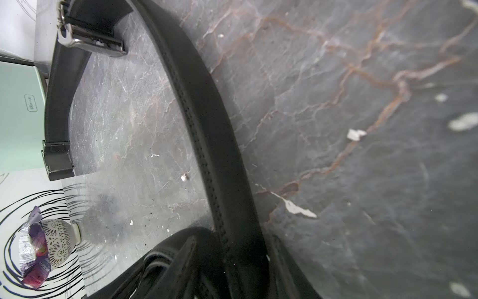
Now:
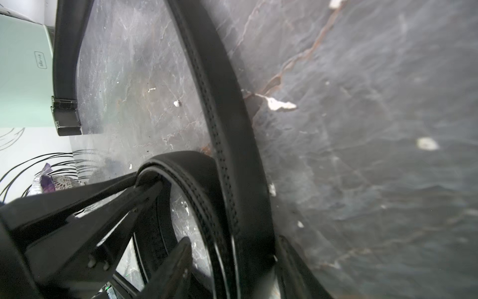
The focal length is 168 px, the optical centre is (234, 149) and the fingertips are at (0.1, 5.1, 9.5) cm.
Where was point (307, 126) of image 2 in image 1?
[330, 238]
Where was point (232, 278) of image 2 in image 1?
out of view
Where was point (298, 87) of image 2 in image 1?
[317, 199]
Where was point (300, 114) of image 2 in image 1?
[321, 225]
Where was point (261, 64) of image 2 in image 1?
[276, 166]
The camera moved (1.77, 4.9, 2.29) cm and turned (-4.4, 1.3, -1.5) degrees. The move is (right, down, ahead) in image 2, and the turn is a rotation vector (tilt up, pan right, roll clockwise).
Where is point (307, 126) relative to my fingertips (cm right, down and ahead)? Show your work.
Same point in image 1: (330, 238)
Lens distortion: small, but non-square pixels can throw off triangulation
Estimated depth ≈ 8.0 cm
Right of the camera = (x - centre x) × depth / focal length = (307 - 234) × 8.0 / 168 = 3.5 cm
Down from the camera = (y - centre y) × depth / focal length = (126 - 149) × 8.0 / 168 = -1.1 cm
Offset = (right, down, depth) - fingertips = (3.5, -1.1, 8.0) - (0.1, 5.1, 9.5) = (3.4, -6.2, -1.5) cm
If I closed now, would that point be between the fingertips? no
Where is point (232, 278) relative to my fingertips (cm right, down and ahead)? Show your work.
Same point in image 1: out of view, so can't triangulate
Estimated depth ≈ 8.2 cm
Right of the camera ≈ -0.1 cm
Down from the camera ≈ 5.9 cm
Offset = (right, down, depth) - fingertips = (-0.1, 5.9, 8.2) - (0.1, 5.1, 9.5) = (-0.2, 0.8, -1.3) cm
If I closed now, would that point be between the fingertips? yes
